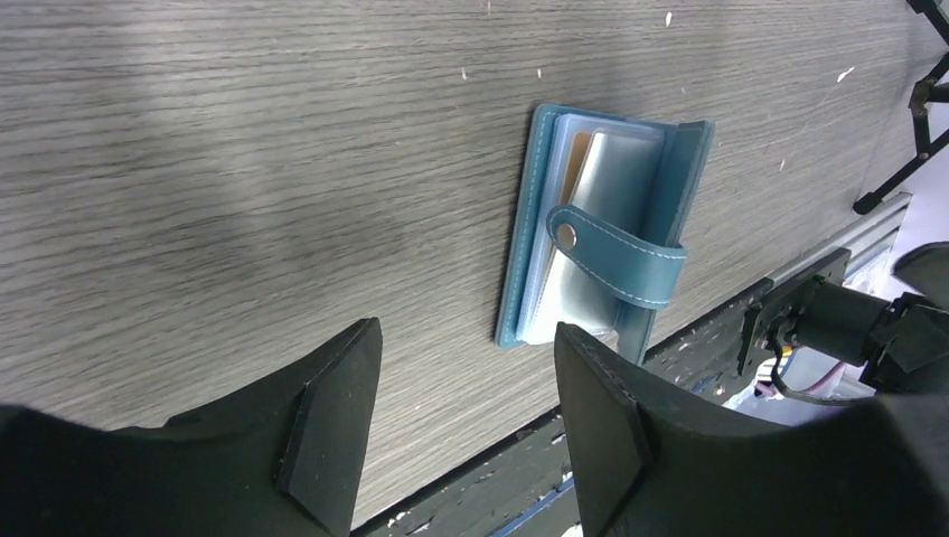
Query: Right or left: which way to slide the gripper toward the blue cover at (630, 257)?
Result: right
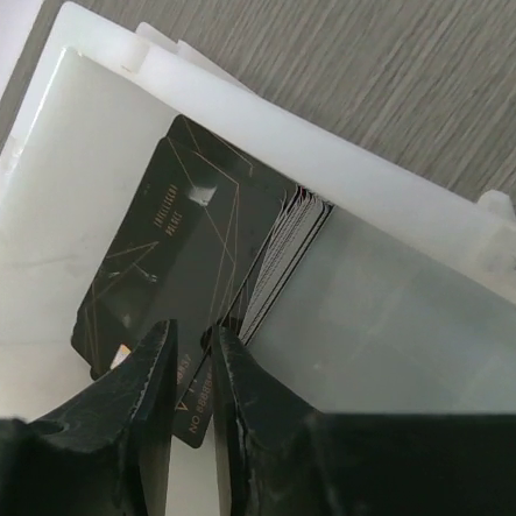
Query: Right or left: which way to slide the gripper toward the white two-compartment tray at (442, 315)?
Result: right
